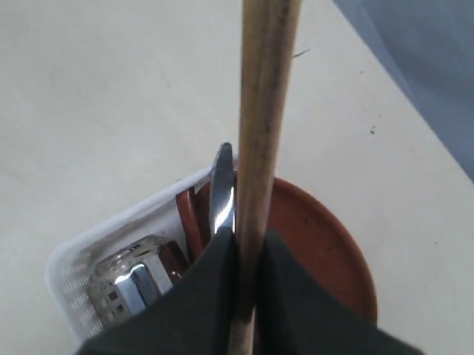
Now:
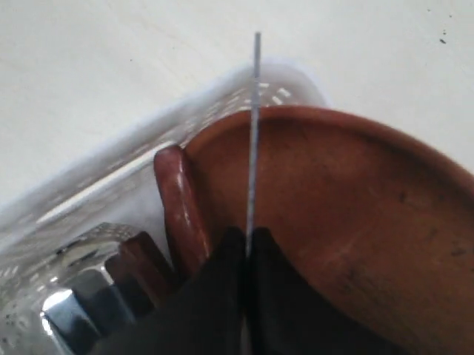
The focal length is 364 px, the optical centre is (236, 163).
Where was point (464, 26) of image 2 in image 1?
[388, 123]
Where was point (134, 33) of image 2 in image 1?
[175, 113]
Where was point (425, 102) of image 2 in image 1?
[356, 171]
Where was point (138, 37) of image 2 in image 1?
[177, 115]
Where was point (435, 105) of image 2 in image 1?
[363, 174]
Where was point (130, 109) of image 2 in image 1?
[167, 159]
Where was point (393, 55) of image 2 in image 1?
[337, 139]
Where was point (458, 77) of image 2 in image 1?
[380, 156]
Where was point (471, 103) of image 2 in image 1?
[388, 175]
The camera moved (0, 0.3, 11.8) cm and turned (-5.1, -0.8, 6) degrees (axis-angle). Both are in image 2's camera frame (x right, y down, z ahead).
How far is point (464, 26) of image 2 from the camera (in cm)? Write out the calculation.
Same point in image 1: (388, 123)
Lens distortion: small
Without the rotation = (388, 123) rotated by (5.1, 0.8, -6) degrees = (390, 73)
Shift in x = 390 - 464 = -74 px
Pixels from centre = 390 - 236 = 154 px
Depth = (focal length × move right - pixels from centre × move ahead) / shift = (364 × 0 - 154 × 11.8) / (-74) = (0 - 1817.2) / (-74) = -1817.2 / (-74) = 24.6 cm
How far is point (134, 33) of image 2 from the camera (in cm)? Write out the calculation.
Same point in image 1: (175, 113)
Lens distortion: small
Without the rotation = (175, 113) rotated by (5.1, 0.8, -6) degrees = (173, 86)
Shift in y = 86 - 33 = 53 px
Pixels from centre = 86 - 163 = -77 px
Depth = (focal length × move down - pixels from centre × move ahead) / shift = (364 × 0.3 - (-77) × 11.8) / 53 = (109.2 - (-908.6)) / 53 = 1017.8 / 53 = 19.2 cm
